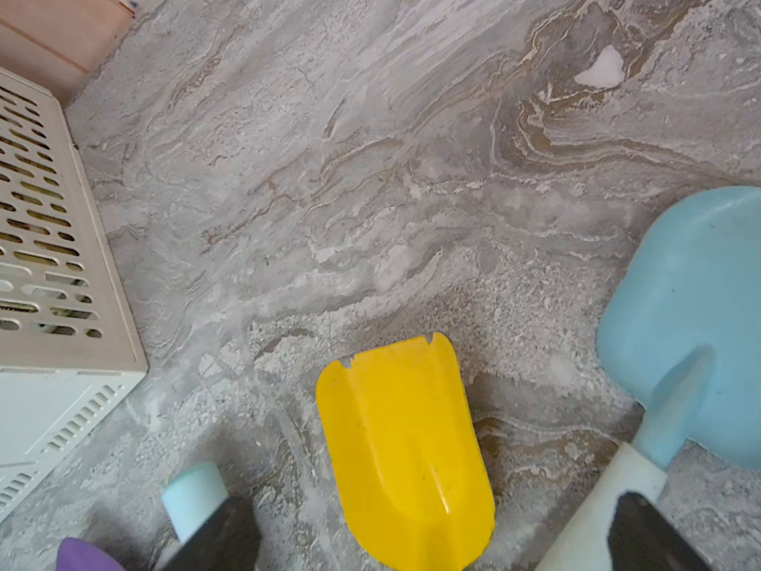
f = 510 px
If image x increased to the left instead, would the x of the pale-handled blue shovel at (753, 324) minus the x of the yellow shovel at (409, 457) be negative or positive? -> negative
To put a marker next to the yellow shovel at (409, 457) on the side farthest from the pale-handled blue shovel at (753, 324), should it go on the right or left of the yellow shovel at (409, 457) in the photo? -> left
